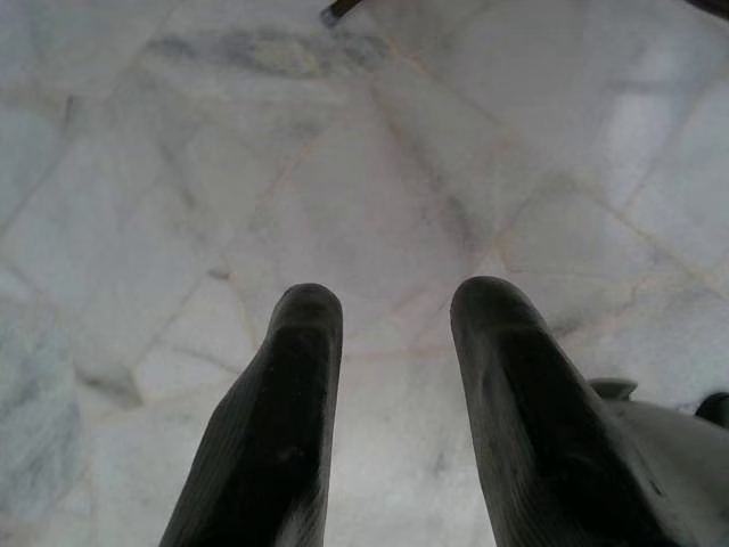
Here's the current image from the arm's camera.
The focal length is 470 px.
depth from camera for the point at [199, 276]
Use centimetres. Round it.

69 centimetres

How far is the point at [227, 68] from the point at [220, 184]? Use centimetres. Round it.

18 centimetres

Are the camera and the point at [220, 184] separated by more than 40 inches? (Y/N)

N

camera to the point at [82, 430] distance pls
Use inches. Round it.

28 inches

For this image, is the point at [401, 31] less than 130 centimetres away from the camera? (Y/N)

Y

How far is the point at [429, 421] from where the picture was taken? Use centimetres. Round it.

65 centimetres

